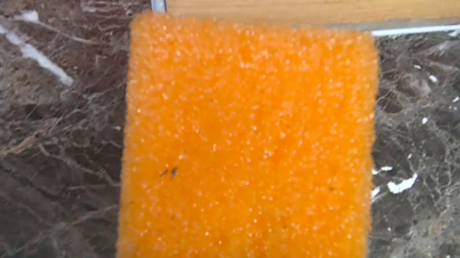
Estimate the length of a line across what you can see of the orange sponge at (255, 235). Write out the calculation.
Actual size: about 6.2 cm
Endpoints: (119, 227), (368, 243)
Size in the image = sqrt((368 - 119)^2 + (243 - 227)^2) = 250 px
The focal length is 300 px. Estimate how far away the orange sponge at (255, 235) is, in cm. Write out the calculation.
Distance from the camera = focal length * actual size / size in the image = 300 * 6.2 / 250 = 7.4 cm
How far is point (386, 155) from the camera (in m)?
0.18
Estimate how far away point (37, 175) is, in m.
0.15
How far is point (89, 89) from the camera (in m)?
0.16
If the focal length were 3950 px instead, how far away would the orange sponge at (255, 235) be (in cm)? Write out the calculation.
Distance from the camera = focal length * actual size / size in the image = 3950 * 6.2 / 250 = 98.0 cm
